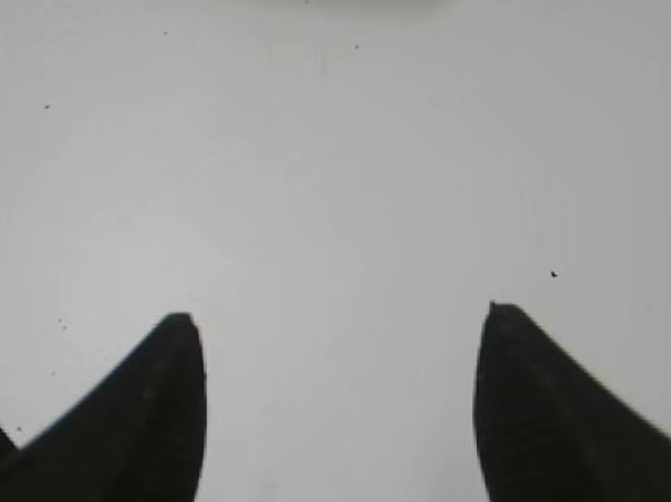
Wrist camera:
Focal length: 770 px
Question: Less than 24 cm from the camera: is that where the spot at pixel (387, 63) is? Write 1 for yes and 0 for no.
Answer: 0

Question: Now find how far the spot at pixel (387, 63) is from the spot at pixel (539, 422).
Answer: 34.9 cm

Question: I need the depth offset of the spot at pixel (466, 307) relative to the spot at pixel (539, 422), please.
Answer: 26.6 cm

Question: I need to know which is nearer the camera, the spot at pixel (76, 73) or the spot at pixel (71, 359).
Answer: the spot at pixel (71, 359)

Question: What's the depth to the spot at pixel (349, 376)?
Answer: 34.2 cm

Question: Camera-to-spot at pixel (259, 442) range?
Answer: 32.9 cm

